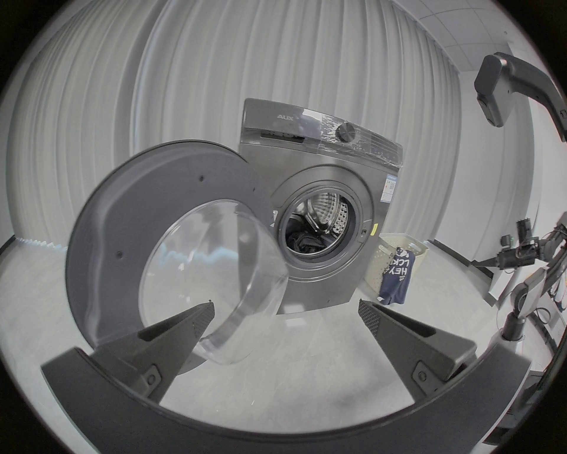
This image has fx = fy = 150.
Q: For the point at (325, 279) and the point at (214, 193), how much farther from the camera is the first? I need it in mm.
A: The point at (325, 279) is 431 millimeters farther back.
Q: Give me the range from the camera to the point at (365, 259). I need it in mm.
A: Approximately 652 millimeters.
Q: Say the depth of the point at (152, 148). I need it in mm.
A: Estimated at 123 millimeters.
